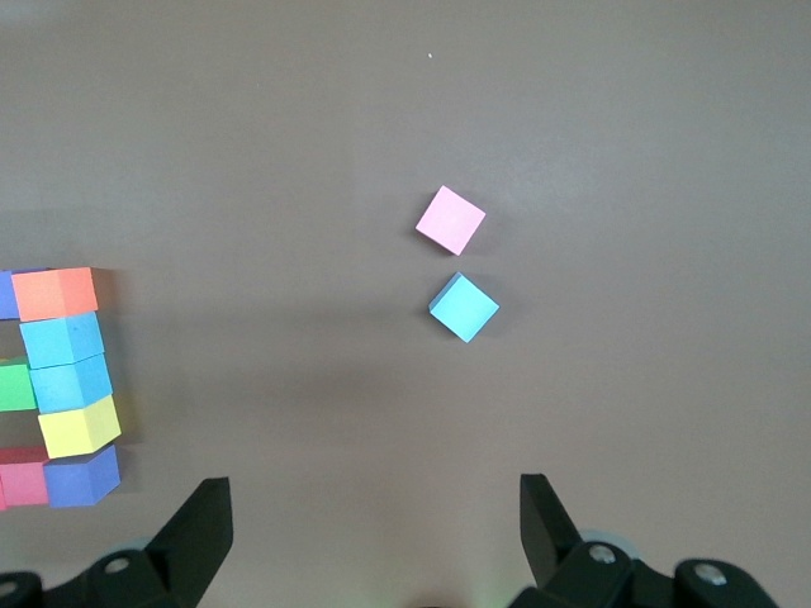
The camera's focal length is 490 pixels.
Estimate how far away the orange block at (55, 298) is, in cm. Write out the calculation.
Actual size ≈ 5.8 cm
Endpoints: (51, 270), (58, 317)
Apparent size = √((58 - 51)² + (317 - 270)²) = 48 px
Depth = focal length · actual size / apparent size = 490 · 5.8 / 48 = 59.2 cm
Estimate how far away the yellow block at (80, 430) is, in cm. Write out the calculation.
Actual size ≈ 5.7 cm
Endpoints: (75, 410), (87, 452)
Apparent size = √((87 - 75)² + (452 - 410)²) = 44 px
Depth = focal length · actual size / apparent size = 490 · 5.7 / 44 = 63.5 cm
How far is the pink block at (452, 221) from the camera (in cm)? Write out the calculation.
Actual size ≈ 6.2 cm
Endpoints: (428, 206), (472, 234)
Apparent size = √((472 - 428)² + (234 - 206)²) = 52 px
Depth = focal length · actual size / apparent size = 490 · 6.2 / 52 = 58.4 cm
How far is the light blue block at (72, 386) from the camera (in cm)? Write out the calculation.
Actual size ≈ 5.5 cm
Endpoints: (67, 365), (77, 407)
Apparent size = √((77 - 67)² + (407 - 365)²) = 43 px
Depth = focal length · actual size / apparent size = 490 · 5.5 / 43 = 62.7 cm
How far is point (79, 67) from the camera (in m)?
0.62
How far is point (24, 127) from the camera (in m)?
0.64
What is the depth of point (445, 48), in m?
0.60
